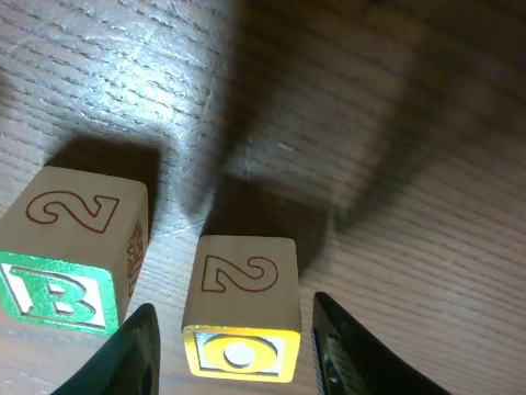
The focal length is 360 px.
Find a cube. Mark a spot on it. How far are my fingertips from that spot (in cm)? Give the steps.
Where the fingertips would meet: pixel (223, 326), depth ~ 9.5 cm
Cube: pixel (241, 324), depth ~ 8.2 cm
Forward = object depth - fingertip depth = 8.2 - 9.5 = -1.3 cm
Right of the fingertips ~ 0.4 cm
Down from the fingertips ~ -0.5 cm
Distance = sqrt(forward**2 + right**2 + down**2) = sqrt((-1.3)**2 + 0.4**2 + (-0.5)**2) = 1.4 cm
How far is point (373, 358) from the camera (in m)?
0.061
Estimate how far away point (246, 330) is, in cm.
8.2
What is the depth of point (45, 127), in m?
0.089
